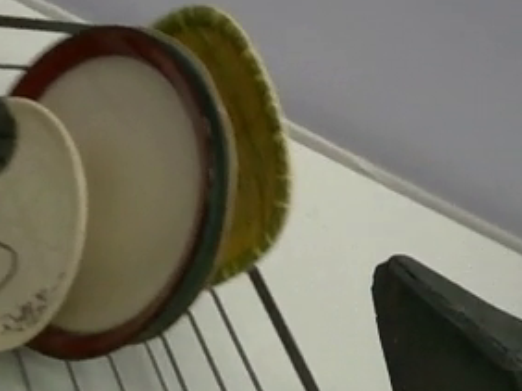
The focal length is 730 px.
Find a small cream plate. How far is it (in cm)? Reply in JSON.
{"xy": [10, 188], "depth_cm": 42.7}
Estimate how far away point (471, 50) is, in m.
0.708
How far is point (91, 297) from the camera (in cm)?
42.5
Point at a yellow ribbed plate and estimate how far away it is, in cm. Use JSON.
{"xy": [208, 30], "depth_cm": 42.1}
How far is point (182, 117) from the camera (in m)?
0.398
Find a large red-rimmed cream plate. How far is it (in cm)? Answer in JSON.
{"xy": [113, 84], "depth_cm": 43.9}
